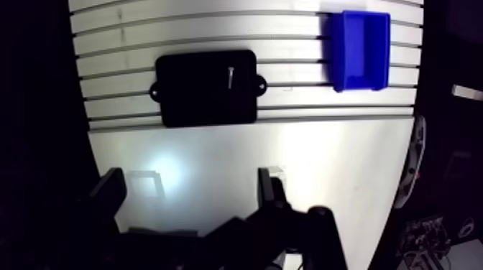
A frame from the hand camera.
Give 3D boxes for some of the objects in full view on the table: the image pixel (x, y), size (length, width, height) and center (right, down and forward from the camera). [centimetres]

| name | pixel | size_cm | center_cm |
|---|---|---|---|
| blue plastic bin | [361, 44] | [16.5, 11.3, 7.5] | [23.7, -17.1, 50.0] |

